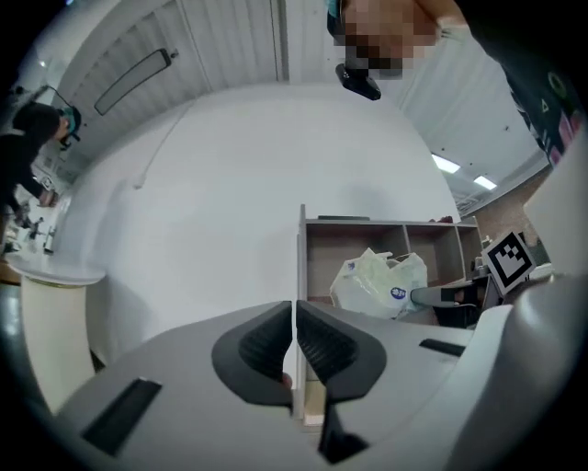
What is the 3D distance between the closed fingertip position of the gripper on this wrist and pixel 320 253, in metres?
0.371

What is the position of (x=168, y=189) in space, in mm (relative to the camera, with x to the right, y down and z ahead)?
(-668, -248, 576)

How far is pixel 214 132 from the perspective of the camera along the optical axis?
71.7 cm

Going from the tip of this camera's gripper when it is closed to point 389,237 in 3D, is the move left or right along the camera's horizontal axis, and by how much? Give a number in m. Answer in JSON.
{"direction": "right", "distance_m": 0.323}

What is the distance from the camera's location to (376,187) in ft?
1.875

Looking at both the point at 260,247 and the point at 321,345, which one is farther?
the point at 260,247

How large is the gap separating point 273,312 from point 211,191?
0.643 m

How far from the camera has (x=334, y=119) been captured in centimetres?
75.1

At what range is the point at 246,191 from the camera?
0.557 m

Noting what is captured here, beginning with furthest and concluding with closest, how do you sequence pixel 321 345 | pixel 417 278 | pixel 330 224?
pixel 330 224
pixel 417 278
pixel 321 345

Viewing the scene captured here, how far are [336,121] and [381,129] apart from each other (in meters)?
0.345

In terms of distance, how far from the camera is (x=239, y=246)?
0.484 m

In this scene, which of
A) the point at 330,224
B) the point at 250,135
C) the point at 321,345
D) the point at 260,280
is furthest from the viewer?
the point at 250,135

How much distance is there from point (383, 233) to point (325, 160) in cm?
42.9

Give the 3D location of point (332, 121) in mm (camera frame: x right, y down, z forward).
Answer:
(253, -736, 737)

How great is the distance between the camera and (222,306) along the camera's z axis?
417mm

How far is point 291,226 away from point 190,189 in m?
0.535

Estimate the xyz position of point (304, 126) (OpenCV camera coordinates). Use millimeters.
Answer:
(68, -656, 710)

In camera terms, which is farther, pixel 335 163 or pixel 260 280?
pixel 335 163

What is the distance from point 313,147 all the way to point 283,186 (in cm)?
30.0

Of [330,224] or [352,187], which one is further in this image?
[352,187]

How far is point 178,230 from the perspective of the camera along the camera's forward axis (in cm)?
50.4

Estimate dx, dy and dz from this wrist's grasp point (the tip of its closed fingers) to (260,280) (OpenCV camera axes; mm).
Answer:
(-118, 97, 336)

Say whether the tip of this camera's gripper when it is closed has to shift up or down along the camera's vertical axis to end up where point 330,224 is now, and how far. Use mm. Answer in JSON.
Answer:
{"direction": "up", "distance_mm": 82}

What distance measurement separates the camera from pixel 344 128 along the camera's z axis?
2.353 ft

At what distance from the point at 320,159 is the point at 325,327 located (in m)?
0.697

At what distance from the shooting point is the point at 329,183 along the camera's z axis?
1.874 ft
